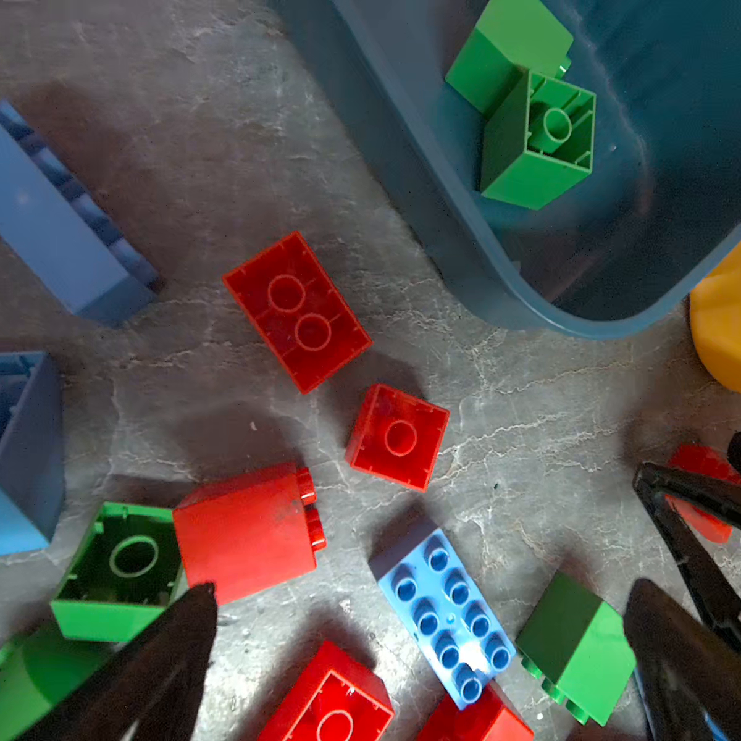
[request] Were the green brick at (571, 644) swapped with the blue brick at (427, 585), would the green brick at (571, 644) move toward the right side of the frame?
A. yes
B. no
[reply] B.
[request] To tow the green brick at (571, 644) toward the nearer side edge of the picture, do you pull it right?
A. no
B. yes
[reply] B.
